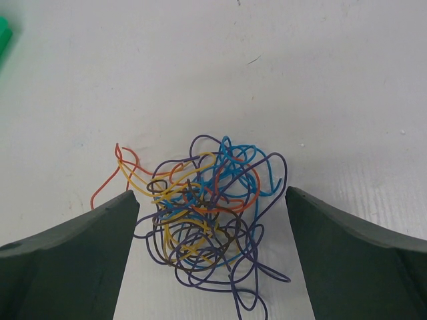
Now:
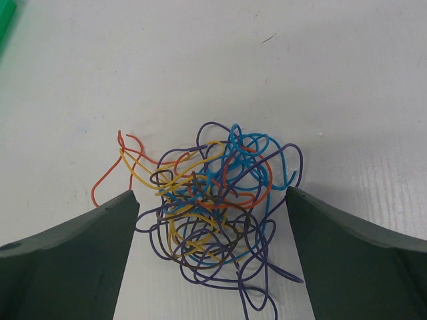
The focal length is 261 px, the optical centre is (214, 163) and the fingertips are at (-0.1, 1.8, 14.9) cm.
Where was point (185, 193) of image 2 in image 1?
[179, 201]
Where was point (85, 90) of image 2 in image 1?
[81, 106]
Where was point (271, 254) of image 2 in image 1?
[260, 257]
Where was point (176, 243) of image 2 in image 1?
[171, 249]
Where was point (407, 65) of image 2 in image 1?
[375, 84]
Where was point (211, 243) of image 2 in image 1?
[203, 248]
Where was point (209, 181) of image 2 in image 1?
[202, 189]
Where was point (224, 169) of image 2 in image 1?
[216, 178]
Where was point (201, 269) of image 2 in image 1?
[196, 271]
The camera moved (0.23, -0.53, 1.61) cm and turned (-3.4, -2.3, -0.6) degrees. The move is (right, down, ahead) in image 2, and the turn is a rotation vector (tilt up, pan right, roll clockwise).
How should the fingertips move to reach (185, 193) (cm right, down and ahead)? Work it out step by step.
Match in image 1: (179, 201)
Lens distortion: small
Without the rotation = (179, 201) rotated by (3.4, 2.3, 0.6) degrees = (190, 185)
Disparity in y = 185 - 193 = -8 px, too small to triangulate
Depth: about 20.6 cm
Right of the camera = (x - centre x) * depth / focal length = (185 - 214) * 20.6 / 261 = -2.3 cm
Down from the camera = (y - centre y) * depth / focal length = (193 - 163) * 20.6 / 261 = 2.4 cm
From the fingertips = (right, down, depth) - fingertips = (-2.3, 2.4, 20.6) - (-0.1, 1.8, 14.9) = (-2.2, 0.6, 5.7) cm
Between the fingers? no
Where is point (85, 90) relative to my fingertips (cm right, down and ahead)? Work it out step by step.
Match in image 1: (81, 106)
Lens distortion: small
Without the rotation = (81, 106) rotated by (3.4, 2.3, 0.6) degrees = (93, 89)
Disparity in x = 93 - 85 = 8 px, too small to triangulate
Depth: about 28.8 cm
Right of the camera: about -14.4 cm
Down from the camera: about -8.2 cm
From the fingertips = (right, down, depth) - fingertips = (-14.4, -8.2, 28.8) - (-0.1, 1.8, 14.9) = (-14.3, -10.0, 13.9) cm
Between the fingers? no
